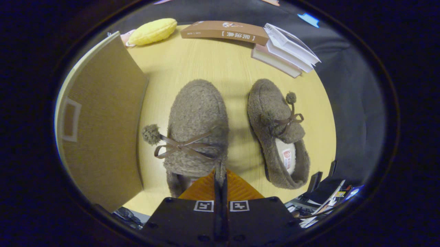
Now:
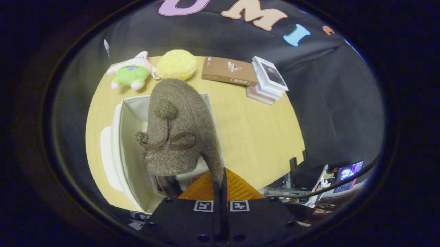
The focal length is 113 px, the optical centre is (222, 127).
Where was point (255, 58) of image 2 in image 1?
[267, 25]
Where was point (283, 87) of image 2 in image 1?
[312, 55]
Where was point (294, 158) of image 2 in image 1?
[319, 173]
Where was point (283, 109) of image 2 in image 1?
[314, 91]
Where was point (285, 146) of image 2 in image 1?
[312, 153]
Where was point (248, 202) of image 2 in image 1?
on the gripper
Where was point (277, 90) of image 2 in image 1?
[302, 56]
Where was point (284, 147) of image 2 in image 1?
[309, 153]
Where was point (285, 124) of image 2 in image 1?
[317, 113]
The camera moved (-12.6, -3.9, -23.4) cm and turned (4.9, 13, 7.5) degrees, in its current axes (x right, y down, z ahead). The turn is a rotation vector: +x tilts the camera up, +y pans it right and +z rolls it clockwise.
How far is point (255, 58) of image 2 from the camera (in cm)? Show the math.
Match in image 1: (267, 25)
Lens distortion: too large to triangulate
Depth: about 54.3 cm
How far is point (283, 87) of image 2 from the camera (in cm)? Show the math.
Match in image 1: (312, 55)
Lens distortion: too large to triangulate
Depth: about 49.7 cm
